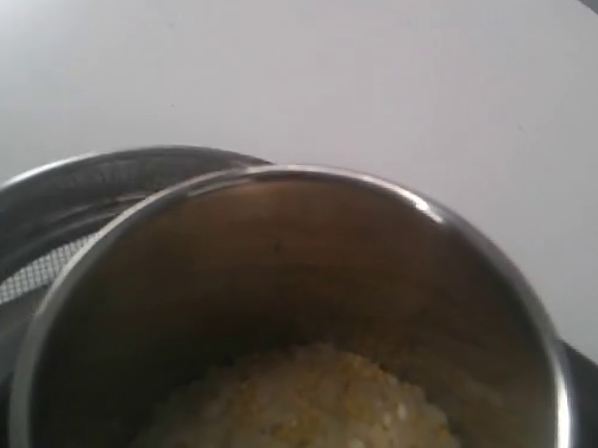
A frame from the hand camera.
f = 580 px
Which of point [518, 44] and point [41, 196] is at the front, depth-wise? Tell me briefly. -> Closer: point [41, 196]
Which of point [415, 94] and point [546, 277] is at the front, depth-wise? Tell me briefly. -> Closer: point [546, 277]
Quick check: how far is point [518, 44] from point [346, 71]? Use inches. No need to be exact. Answer in a sentence. -> That's roughly 6 inches.
What's the camera depth reading for point [346, 71]? Use inches. No need to be exact. Answer in a sentence. -> The camera is 15 inches from point [346, 71].
Camera-to-point [597, 103] range? Use inches. No need to be exact. Tell me briefly. -> Roughly 16 inches.
